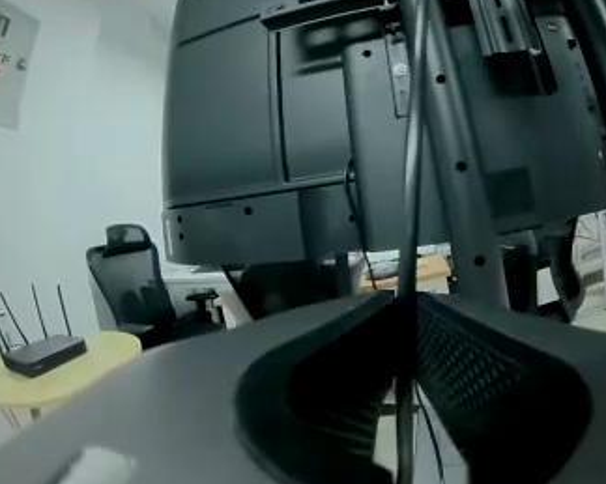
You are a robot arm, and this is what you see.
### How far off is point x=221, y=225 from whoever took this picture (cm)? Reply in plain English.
The estimated depth of point x=221, y=225 from the camera is 46.3 cm.

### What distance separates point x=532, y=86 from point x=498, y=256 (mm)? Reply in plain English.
The straight-line distance between point x=532, y=86 and point x=498, y=256 is 243 mm.

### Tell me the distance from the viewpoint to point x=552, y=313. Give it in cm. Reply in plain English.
Measured from the camera, point x=552, y=313 is 98.2 cm away.

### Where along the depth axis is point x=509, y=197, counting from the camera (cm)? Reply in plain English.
In this image, the depth of point x=509, y=197 is roughly 28.5 cm.

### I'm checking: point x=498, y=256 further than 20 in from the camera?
No

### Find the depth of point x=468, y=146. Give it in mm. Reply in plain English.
The camera is separated from point x=468, y=146 by 215 mm.

